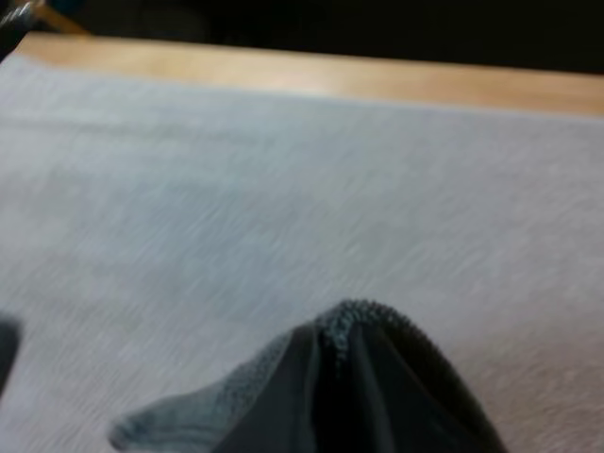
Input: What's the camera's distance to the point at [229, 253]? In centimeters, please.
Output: Roughly 53.8 centimeters.
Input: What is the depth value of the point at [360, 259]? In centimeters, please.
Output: Roughly 49.5 centimeters.
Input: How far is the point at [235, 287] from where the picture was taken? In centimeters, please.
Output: Roughly 52.0 centimeters.
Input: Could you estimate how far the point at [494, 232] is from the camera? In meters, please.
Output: Roughly 0.464 meters.
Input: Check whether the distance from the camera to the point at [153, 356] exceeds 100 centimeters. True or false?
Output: False.
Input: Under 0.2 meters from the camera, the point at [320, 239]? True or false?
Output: False.
